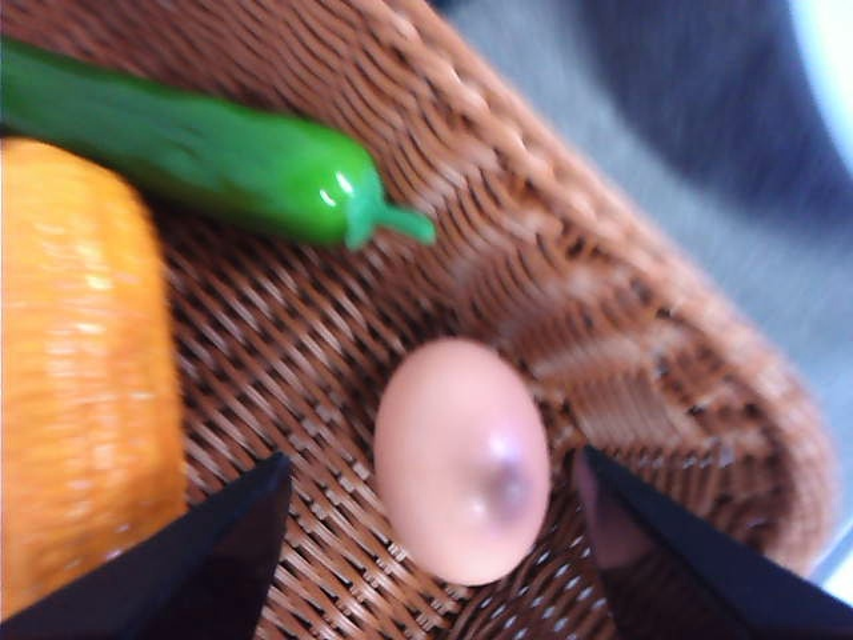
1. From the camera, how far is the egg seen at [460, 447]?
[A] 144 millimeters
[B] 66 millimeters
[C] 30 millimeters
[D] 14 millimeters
[A]
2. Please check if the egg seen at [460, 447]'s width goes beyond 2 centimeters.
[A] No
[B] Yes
[B]
